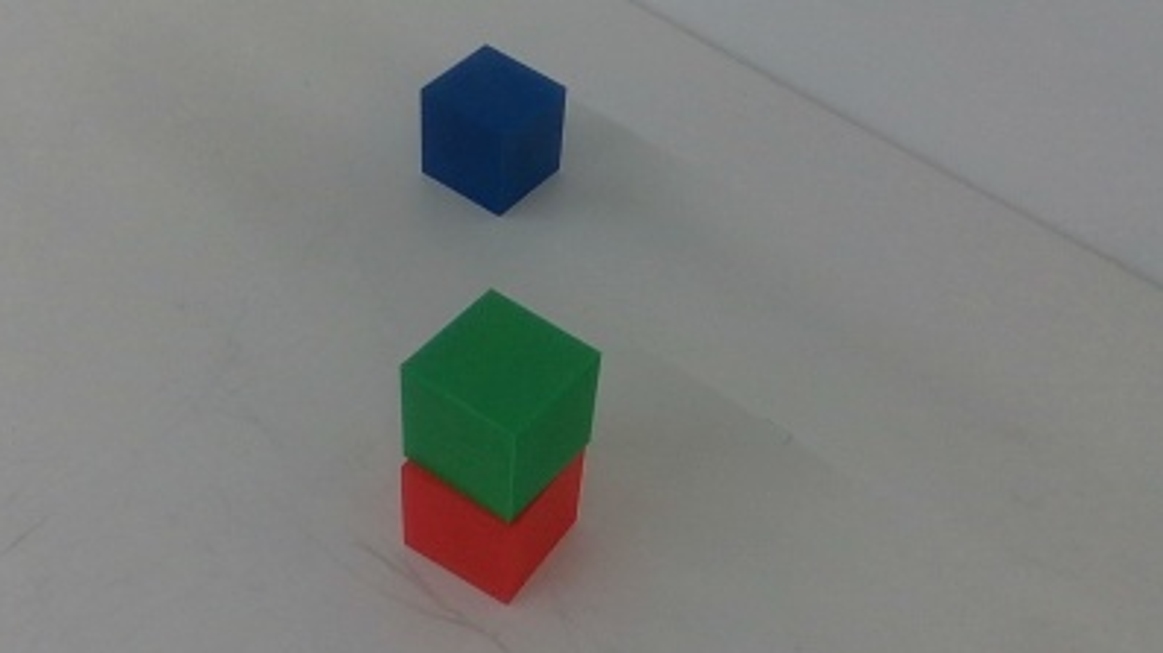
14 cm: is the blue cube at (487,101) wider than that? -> no
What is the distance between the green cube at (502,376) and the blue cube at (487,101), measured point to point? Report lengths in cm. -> 23.2
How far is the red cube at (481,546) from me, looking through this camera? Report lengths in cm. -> 49.9
